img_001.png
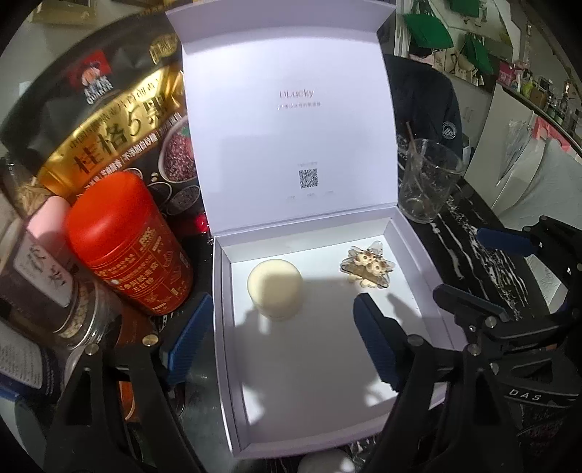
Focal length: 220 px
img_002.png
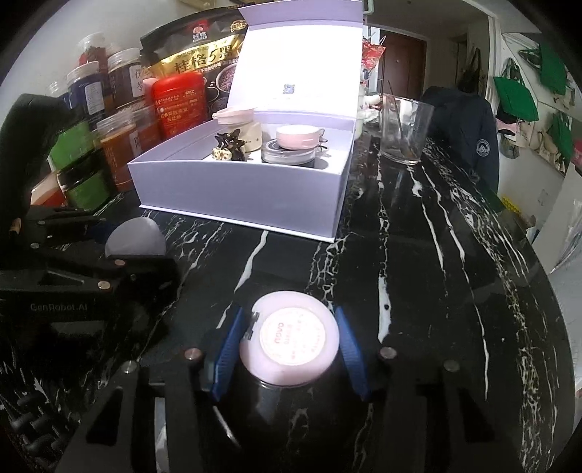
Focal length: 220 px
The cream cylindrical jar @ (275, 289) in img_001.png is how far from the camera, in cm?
20.4

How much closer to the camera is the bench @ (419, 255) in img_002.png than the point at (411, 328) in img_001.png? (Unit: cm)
4.2

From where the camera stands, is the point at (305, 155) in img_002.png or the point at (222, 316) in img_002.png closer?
point at (222, 316) in img_002.png

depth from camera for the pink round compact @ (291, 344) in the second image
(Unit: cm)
10.6

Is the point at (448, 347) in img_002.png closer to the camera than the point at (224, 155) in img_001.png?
Yes.

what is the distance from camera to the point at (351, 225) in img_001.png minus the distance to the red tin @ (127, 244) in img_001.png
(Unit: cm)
11.2

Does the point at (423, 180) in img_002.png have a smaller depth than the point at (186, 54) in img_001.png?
No.

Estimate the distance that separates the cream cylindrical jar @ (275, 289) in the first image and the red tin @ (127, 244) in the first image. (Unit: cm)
13.9

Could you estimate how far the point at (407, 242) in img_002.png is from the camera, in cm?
17.7

